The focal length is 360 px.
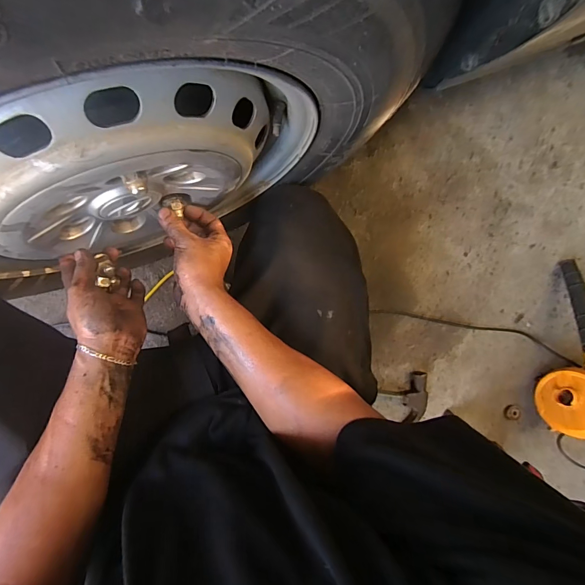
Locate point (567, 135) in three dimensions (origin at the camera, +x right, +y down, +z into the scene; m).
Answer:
(0.666, -0.383, 0.991)

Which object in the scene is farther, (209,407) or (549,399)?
(549,399)

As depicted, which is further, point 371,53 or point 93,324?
point 93,324

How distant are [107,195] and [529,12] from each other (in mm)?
426

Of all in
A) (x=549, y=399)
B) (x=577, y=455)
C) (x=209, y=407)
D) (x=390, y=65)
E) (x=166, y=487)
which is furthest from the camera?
(x=577, y=455)

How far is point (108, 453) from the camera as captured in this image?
1.069ft

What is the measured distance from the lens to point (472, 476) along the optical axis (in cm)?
25.0

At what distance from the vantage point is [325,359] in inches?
17.11

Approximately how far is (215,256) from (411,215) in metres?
0.608

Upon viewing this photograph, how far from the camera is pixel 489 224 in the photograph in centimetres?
93.5

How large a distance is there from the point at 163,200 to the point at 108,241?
0.095 meters

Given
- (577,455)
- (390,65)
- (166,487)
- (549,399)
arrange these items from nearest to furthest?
(390,65) → (166,487) → (549,399) → (577,455)

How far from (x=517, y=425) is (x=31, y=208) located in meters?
1.065

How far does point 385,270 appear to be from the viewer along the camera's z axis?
2.852 feet

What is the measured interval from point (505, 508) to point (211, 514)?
201 millimetres

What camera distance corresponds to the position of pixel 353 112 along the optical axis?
357 millimetres

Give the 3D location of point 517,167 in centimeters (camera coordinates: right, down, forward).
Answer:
(53.7, -30.1, 96.0)

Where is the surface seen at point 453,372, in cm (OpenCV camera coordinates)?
(37.2, 19.2, 89.6)

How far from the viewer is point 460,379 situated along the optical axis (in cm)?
89.9

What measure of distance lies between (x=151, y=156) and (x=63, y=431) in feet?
0.857

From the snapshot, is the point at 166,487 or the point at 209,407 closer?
the point at 166,487

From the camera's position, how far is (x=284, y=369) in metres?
0.376

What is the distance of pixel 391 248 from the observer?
871 millimetres
